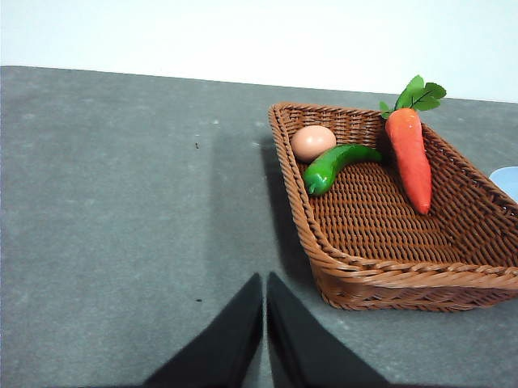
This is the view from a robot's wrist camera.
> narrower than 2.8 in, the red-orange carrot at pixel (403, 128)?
yes
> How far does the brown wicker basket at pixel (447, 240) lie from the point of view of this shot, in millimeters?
The camera is 354 mm from the brown wicker basket at pixel (447, 240).
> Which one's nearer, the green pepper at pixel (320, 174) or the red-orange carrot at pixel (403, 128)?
The green pepper is closer.
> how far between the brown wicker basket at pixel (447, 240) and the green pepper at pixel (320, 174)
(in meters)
Estimated: 0.136 m.
